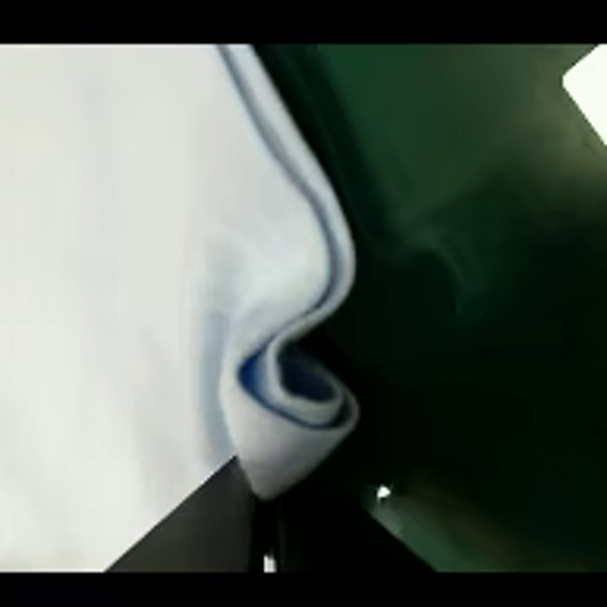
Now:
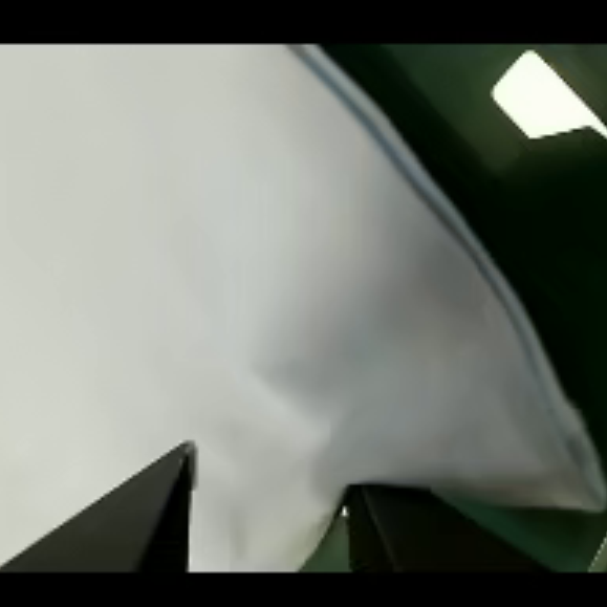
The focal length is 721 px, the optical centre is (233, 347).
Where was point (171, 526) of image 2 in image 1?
on the gripper
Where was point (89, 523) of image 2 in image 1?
on the gripper
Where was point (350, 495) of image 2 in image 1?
on the gripper
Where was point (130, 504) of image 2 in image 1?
on the gripper
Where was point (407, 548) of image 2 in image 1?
on the gripper
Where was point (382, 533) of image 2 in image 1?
on the gripper
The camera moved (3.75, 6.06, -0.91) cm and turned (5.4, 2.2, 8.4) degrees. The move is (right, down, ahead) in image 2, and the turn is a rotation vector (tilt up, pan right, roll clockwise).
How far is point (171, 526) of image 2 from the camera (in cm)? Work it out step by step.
Match in image 1: it moves with the camera, so can't triangulate
Estimated depth ~ 13.9 cm
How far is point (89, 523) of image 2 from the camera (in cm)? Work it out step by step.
Match in image 1: it moves with the camera, so can't triangulate
Estimated depth ~ 12.0 cm
